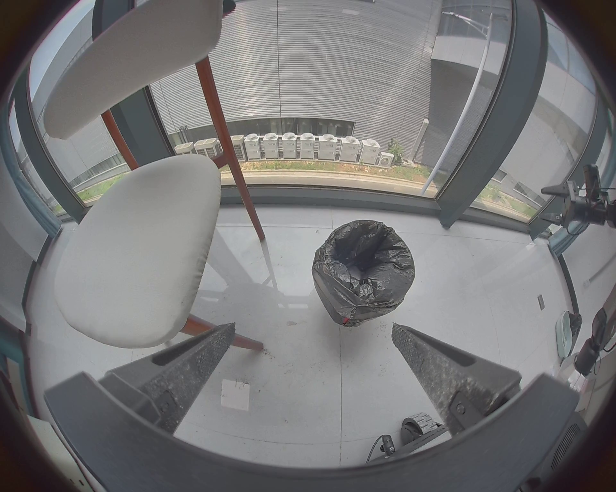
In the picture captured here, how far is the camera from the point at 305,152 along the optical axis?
67.0cm

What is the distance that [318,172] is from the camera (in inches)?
29.95

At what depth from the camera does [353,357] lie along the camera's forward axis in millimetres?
462

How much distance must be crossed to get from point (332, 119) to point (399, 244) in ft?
1.714

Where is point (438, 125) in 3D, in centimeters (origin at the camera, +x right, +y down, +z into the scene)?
(55.6, -51.1, 49.0)

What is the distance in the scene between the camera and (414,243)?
707mm

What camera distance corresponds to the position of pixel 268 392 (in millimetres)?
395

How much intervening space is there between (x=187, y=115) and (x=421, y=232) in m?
1.210

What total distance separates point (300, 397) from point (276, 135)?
941 mm

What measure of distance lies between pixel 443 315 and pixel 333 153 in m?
0.825

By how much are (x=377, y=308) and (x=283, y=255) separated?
42.2 cm

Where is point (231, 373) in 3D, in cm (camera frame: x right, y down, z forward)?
(-23.8, 40.1, 41.7)

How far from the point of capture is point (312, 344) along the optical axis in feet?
1.583

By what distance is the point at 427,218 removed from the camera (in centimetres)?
80.6

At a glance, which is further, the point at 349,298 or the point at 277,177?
the point at 277,177

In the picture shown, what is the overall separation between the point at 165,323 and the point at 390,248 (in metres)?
0.473

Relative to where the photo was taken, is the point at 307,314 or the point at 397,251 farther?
the point at 307,314

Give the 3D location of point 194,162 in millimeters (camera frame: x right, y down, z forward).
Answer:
(-206, -154, 251)

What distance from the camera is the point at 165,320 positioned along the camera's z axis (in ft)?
0.396

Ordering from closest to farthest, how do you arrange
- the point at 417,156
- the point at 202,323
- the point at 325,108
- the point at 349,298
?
the point at 202,323, the point at 349,298, the point at 325,108, the point at 417,156

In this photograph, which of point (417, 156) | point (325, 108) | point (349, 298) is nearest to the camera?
point (349, 298)

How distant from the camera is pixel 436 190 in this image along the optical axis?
77.5 centimetres

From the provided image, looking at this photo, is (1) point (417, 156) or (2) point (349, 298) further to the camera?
(1) point (417, 156)
